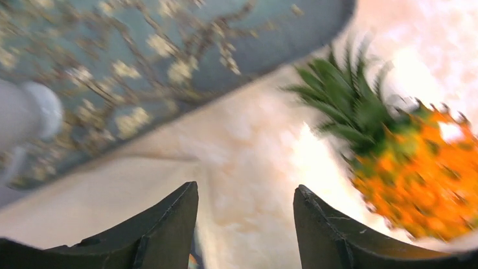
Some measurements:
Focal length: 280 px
When the mug is pulled away from the pineapple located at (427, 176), which side of the mug goes last, right or left?
A: right B: left
A
Which way, right or left in the camera view, would the mug need to slide to close the horizontal gap with the pineapple?
A: right B: left
A
Measuring distance in pixels from the image's bottom edge, which of the pineapple or the mug is closer?
A: the mug B: the pineapple
B
